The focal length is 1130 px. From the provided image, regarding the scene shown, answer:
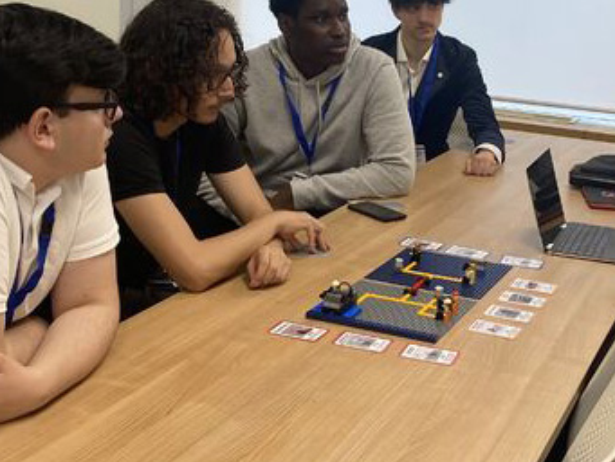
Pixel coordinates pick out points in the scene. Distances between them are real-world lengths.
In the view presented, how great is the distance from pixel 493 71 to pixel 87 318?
3.70 meters

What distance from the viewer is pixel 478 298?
2.34 metres

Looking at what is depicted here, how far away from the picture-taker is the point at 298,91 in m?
3.26

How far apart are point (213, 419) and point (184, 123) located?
3.37 ft

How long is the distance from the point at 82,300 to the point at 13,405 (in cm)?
33

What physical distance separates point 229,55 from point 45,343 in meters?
0.91

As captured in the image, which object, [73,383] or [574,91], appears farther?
[574,91]

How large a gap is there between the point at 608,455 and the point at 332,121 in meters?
1.99

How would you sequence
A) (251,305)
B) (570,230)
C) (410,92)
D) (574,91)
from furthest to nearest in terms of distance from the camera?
1. (574,91)
2. (410,92)
3. (570,230)
4. (251,305)

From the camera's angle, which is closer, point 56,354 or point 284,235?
point 56,354

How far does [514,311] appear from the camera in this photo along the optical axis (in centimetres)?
228

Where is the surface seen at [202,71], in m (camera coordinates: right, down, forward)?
(-0.22, -0.34, 2.43)

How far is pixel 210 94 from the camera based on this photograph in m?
2.45

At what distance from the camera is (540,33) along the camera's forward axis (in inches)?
202

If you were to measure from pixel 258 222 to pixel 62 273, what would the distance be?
2.13 feet

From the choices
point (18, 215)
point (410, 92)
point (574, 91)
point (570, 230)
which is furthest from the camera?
point (574, 91)

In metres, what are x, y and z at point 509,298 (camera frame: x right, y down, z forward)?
(0.43, 0.14, 2.36)

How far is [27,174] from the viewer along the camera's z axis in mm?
1759

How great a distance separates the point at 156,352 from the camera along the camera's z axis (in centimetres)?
197

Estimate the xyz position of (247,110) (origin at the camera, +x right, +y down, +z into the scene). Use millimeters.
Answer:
(-170, -345, 3257)

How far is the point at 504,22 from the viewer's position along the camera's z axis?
5.20m

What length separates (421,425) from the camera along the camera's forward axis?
1.73 meters
